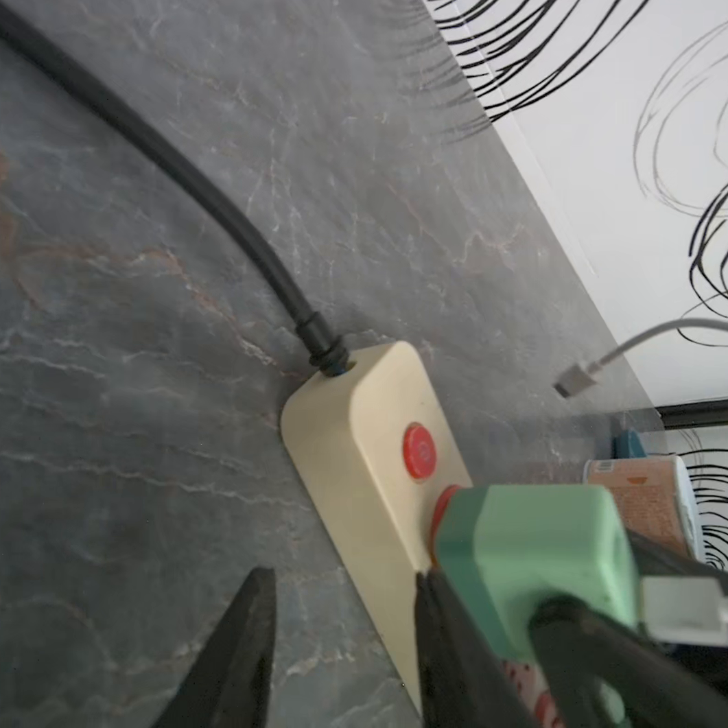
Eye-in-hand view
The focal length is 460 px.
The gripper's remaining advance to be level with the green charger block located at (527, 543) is 1.7 cm.
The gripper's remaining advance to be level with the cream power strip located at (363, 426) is 3.9 cm.
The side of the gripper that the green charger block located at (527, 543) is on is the right.
